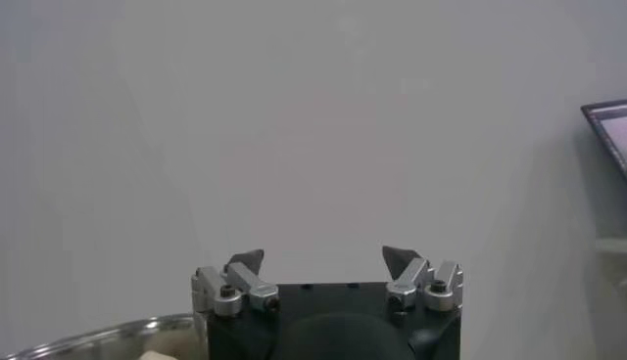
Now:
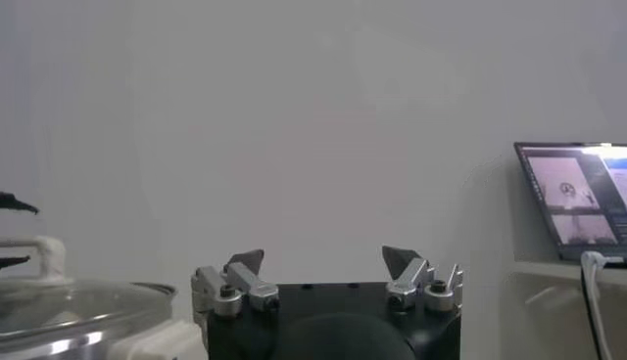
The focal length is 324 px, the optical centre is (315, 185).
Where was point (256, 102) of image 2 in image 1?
[291, 107]
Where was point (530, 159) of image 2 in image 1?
[604, 123]
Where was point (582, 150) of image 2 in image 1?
out of view
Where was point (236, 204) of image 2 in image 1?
[287, 214]
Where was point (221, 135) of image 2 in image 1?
[262, 146]
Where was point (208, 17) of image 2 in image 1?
[231, 28]
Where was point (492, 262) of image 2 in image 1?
[570, 242]
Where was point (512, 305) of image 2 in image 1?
[601, 287]
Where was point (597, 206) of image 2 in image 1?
out of view
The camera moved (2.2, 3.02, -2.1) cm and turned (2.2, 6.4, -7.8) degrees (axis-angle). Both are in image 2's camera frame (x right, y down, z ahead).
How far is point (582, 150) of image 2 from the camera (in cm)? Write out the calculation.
Match in image 1: out of view, so can't triangulate
Estimated depth ~ 66.3 cm
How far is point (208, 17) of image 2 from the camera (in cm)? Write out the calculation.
Match in image 1: (231, 28)
Lens distortion: small
Corrected for the turn = (231, 28) rotated by (-2.2, -6.4, 7.8) degrees = (215, 26)
Shift in y = 26 - 17 = 9 px, too small to triangulate
Estimated depth ~ 66.5 cm
